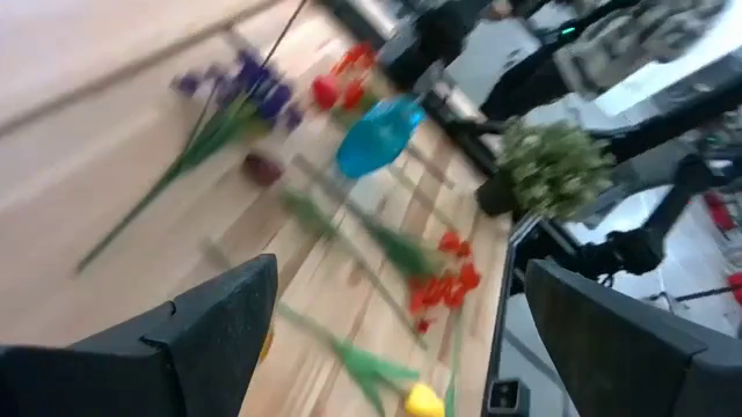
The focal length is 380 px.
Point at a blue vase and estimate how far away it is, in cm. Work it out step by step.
Pixel: (382, 133)
Edges: (339, 172), (419, 101)
Size in the image = √((419 - 339)² + (172 - 101)²) = 107 px
Physical size ≈ 14.3 cm
Depth = focal length × physical size / size in the image = 380 × 14.3 / 107 = 50.8 cm
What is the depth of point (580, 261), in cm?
85.4
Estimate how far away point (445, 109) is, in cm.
76.7
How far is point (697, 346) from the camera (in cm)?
6.2
